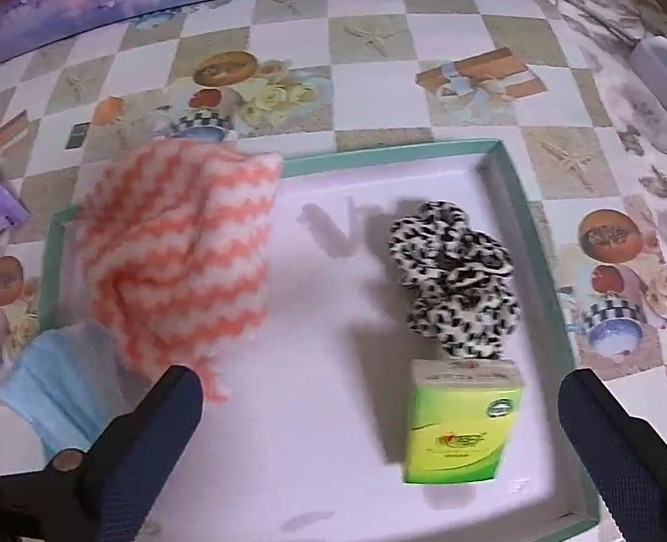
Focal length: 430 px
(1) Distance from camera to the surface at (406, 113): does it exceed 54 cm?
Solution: no
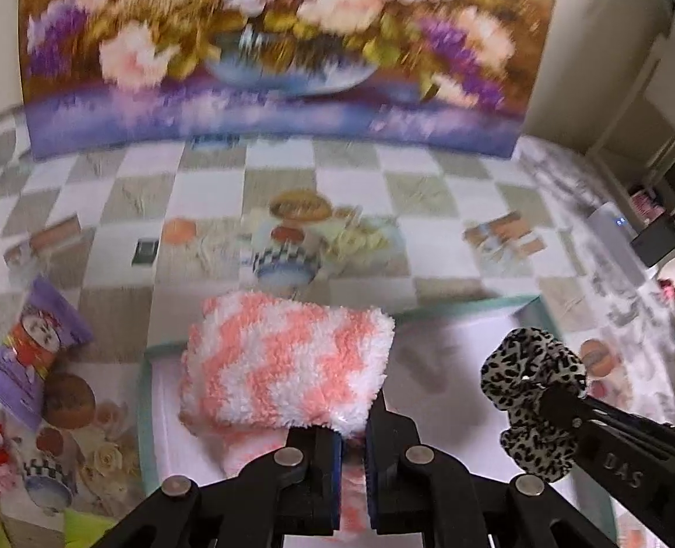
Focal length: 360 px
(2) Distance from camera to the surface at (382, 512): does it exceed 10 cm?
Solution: no
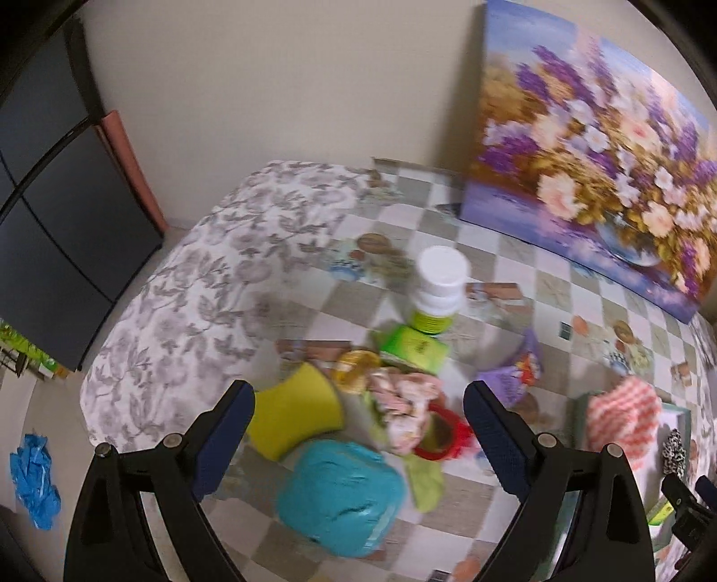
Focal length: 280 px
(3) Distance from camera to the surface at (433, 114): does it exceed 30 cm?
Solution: yes
